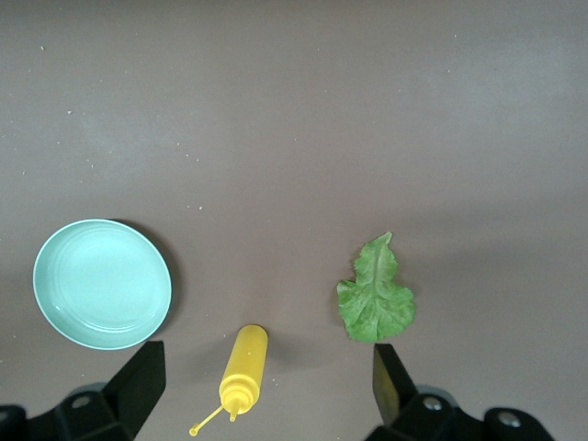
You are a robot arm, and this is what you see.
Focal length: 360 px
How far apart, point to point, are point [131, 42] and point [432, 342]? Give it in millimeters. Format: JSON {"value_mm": 621}
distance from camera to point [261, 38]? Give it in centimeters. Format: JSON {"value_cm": 47.9}
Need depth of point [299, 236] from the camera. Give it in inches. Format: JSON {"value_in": 20.7}
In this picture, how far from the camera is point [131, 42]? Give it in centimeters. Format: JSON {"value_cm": 47.8}
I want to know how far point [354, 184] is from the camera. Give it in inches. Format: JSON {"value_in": 20.2}
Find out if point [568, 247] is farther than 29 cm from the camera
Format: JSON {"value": true}
